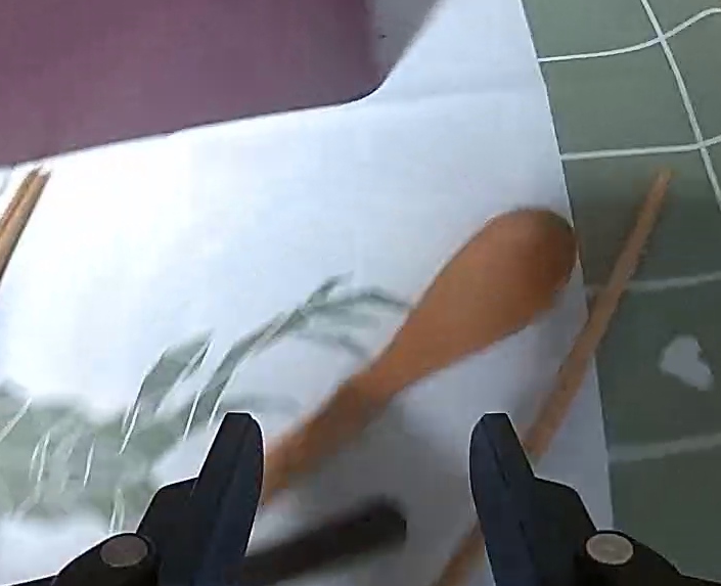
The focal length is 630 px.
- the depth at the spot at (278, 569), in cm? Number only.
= 14.5
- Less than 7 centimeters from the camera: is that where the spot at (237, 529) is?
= No.
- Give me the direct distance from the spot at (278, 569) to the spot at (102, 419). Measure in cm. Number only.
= 7.1
